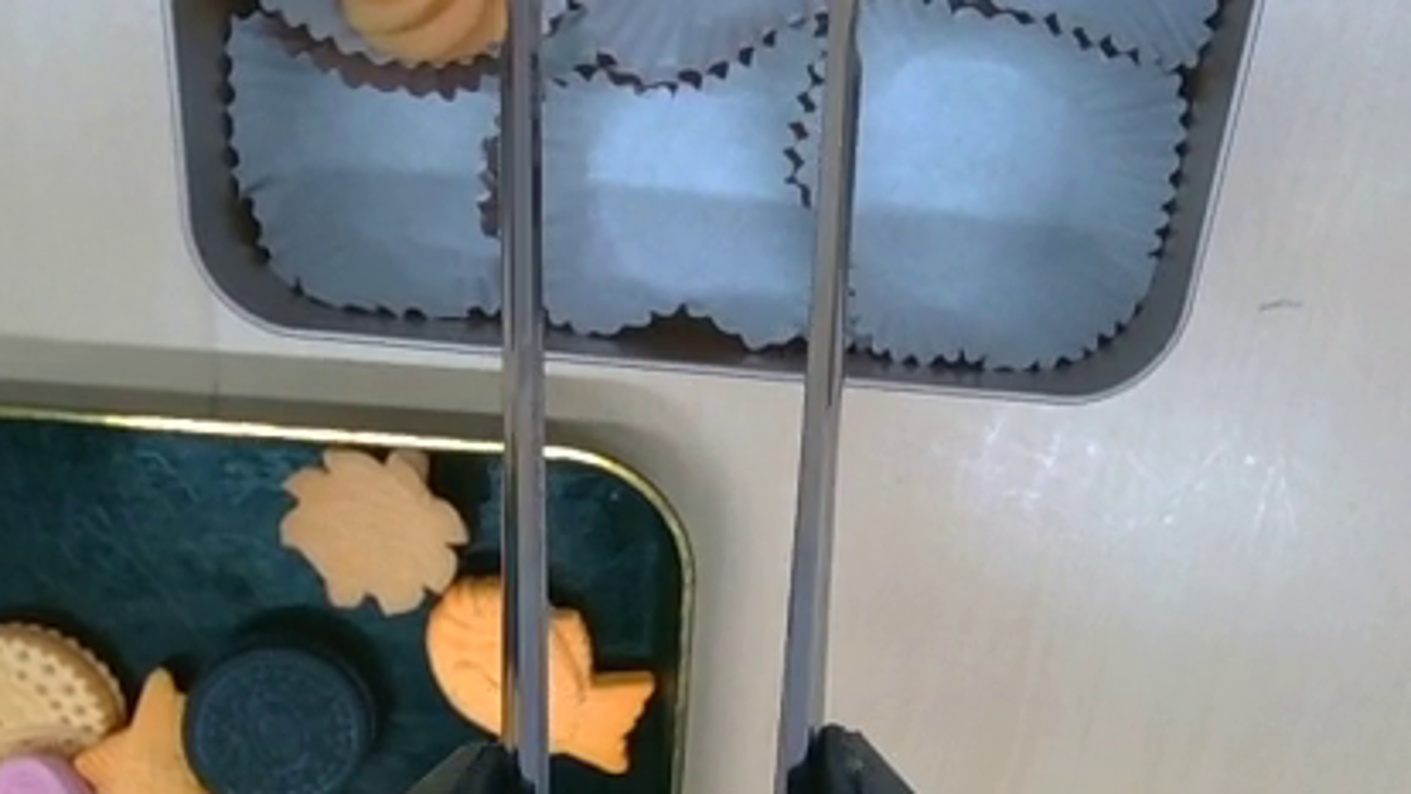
Q: Could the gripper sweep through the whole left half of the photo and hit the paper cup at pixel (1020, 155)?
A: No
Q: Suppose the paper cup gets bumped rightward in the photo. Does that move it toward the centre?
A: No
